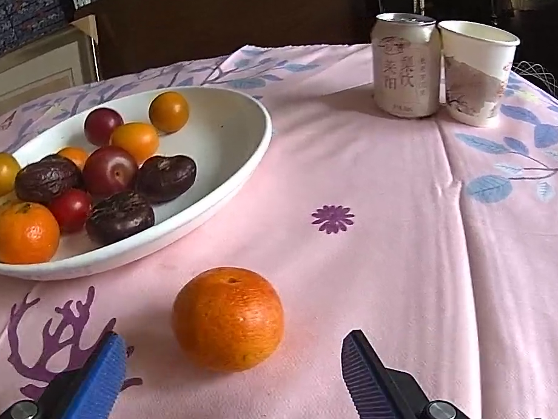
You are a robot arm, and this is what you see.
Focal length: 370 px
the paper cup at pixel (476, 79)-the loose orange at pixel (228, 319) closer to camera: The loose orange
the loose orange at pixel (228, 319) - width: 4.5 cm
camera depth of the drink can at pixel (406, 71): 27.0 cm
